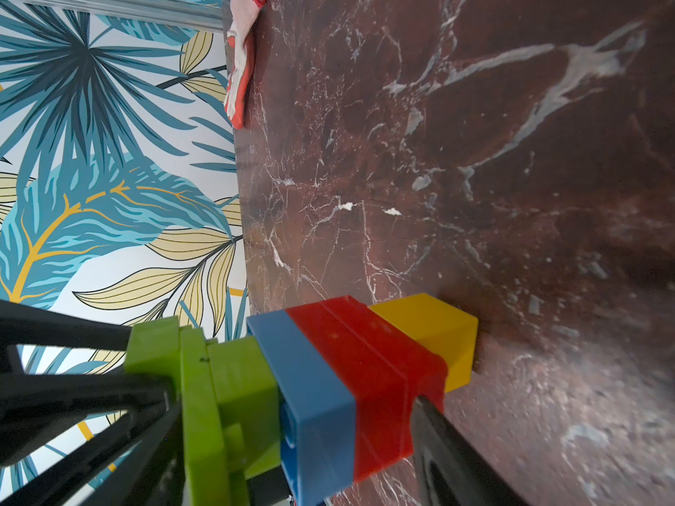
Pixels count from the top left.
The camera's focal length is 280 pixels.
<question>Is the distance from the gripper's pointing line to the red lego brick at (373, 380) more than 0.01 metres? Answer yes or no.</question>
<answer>Yes.</answer>
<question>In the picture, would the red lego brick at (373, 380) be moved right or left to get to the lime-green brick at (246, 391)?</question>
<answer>left</answer>
